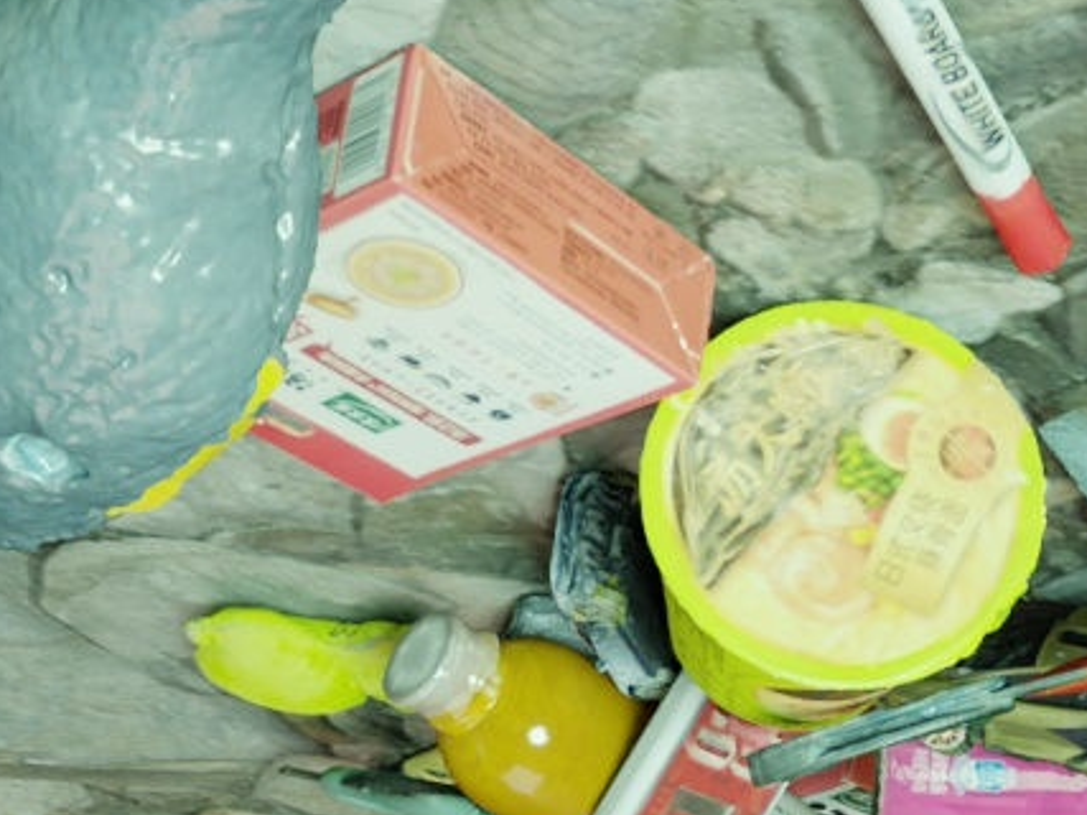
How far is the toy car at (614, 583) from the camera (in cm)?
78.4
